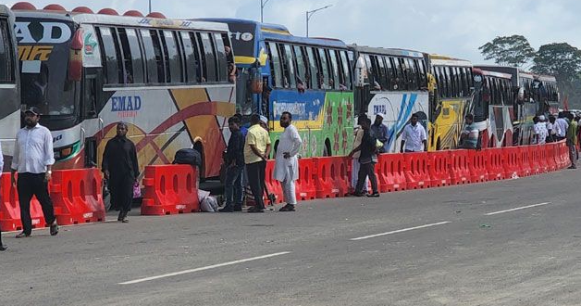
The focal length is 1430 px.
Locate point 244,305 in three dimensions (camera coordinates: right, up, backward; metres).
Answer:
(-0.39, -1.30, -12.24)

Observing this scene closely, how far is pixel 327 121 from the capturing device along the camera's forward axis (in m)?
40.6

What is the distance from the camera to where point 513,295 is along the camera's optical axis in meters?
12.8

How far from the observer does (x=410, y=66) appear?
1946 inches

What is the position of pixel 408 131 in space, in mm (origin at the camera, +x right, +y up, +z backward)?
(3098, 572, -37490)

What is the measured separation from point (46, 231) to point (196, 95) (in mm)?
10529

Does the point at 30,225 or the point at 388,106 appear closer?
the point at 30,225

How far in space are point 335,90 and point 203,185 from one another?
7721mm

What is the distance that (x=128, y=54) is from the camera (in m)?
29.0

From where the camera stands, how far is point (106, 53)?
92.4 ft

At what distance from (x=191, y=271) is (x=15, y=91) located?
1120 cm

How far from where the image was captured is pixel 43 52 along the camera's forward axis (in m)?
26.5

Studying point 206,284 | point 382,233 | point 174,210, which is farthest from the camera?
point 174,210

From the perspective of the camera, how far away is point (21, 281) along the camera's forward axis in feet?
48.0

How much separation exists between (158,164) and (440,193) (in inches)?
263

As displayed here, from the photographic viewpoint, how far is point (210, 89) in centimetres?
3245

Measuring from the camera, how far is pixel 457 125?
55.6m

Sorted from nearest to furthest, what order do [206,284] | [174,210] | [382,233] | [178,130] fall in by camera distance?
[206,284] < [382,233] < [174,210] < [178,130]

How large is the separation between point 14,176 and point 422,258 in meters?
8.82

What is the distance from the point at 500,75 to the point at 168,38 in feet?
114

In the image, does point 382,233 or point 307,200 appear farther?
point 307,200

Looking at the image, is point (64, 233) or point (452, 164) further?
point (452, 164)

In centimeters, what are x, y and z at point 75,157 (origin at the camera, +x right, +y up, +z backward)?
(-397, -8, -2665)
